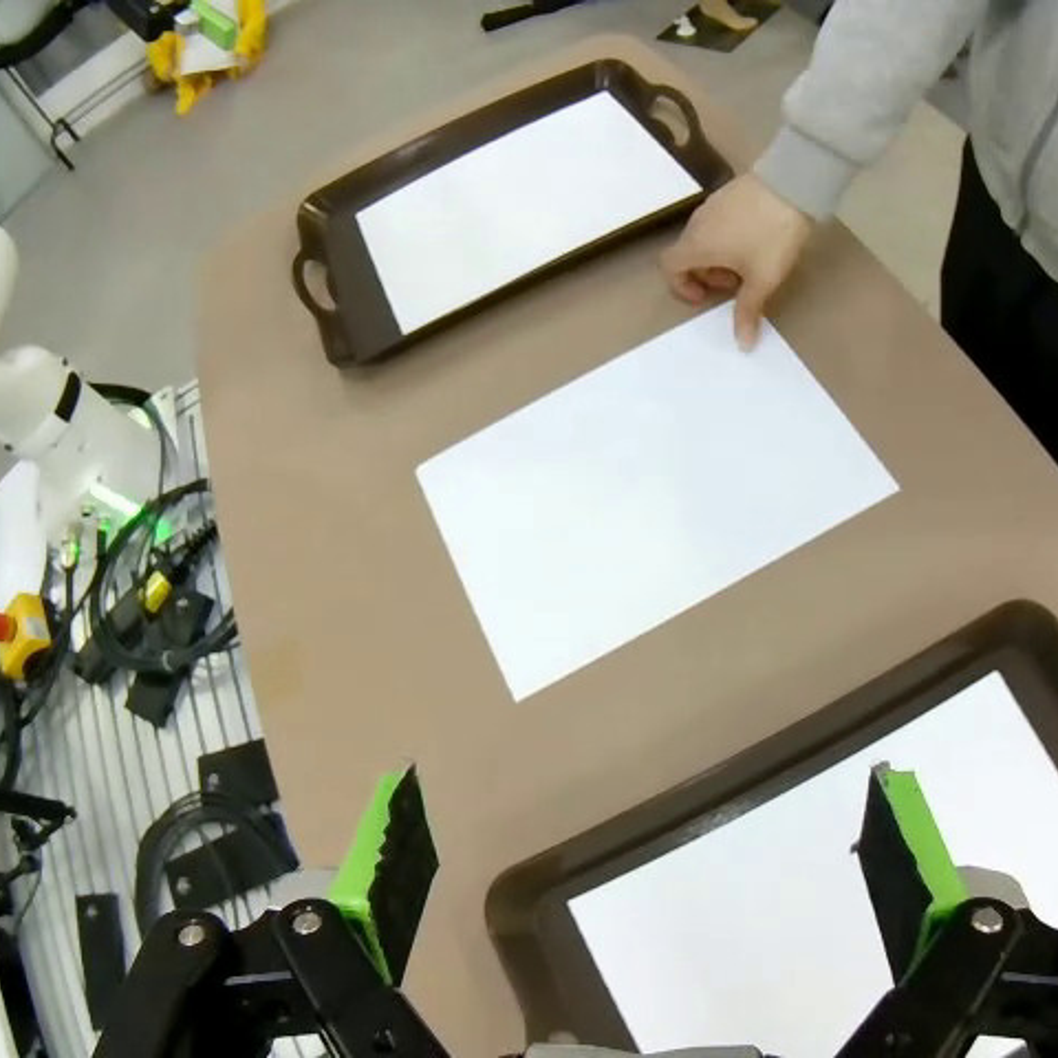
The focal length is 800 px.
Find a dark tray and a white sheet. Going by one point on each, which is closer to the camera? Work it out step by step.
Dark tray: at (358, 325), depth ~ 60.7 cm
White sheet: at (691, 461), depth ~ 49.9 cm
Comparison: 49.9 < 60.7
Closer: white sheet
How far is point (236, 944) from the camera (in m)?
0.094
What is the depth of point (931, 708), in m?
0.407
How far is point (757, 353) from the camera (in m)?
0.519
